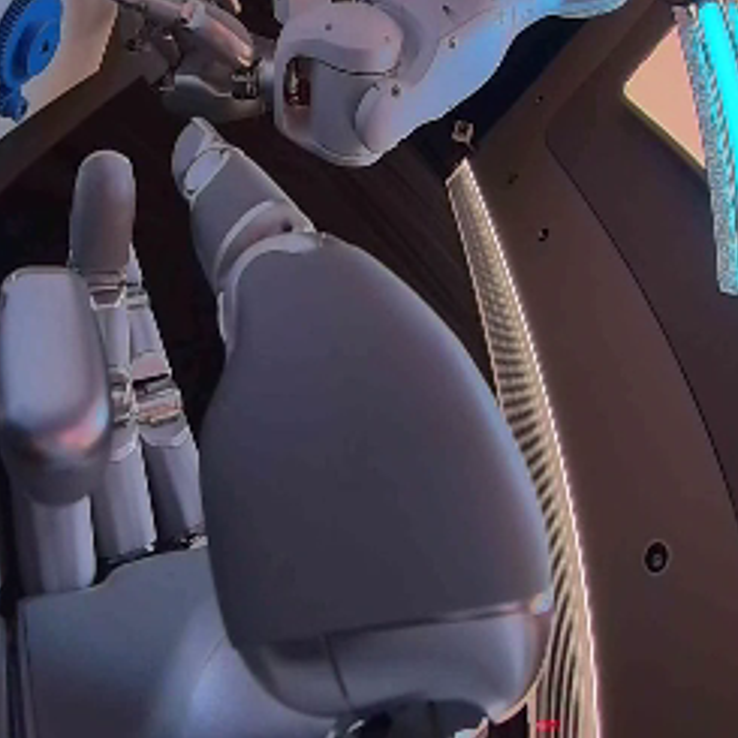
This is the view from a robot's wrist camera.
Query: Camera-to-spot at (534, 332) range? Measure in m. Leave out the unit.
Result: 1.94
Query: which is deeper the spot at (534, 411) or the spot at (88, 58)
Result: spot at (534, 411)
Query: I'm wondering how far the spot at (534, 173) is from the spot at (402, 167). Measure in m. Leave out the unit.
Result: 0.83
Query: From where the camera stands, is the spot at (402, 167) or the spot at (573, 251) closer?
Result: spot at (573, 251)
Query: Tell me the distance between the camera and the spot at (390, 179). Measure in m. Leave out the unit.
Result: 2.15
